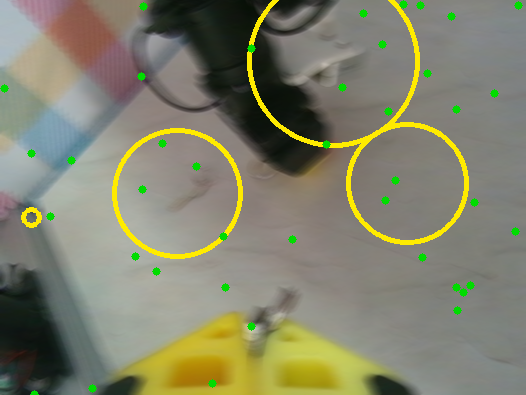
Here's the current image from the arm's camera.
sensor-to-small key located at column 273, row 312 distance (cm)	8.8
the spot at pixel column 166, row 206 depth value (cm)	45.9
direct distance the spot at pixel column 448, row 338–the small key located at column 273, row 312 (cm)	21.4
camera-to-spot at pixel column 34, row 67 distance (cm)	59.5
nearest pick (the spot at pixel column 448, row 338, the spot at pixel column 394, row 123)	spot at pixel column 448, row 338
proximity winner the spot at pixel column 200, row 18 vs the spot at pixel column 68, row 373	spot at pixel column 200, row 18
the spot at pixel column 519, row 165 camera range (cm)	29.0
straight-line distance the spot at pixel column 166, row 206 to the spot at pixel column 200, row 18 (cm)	27.1
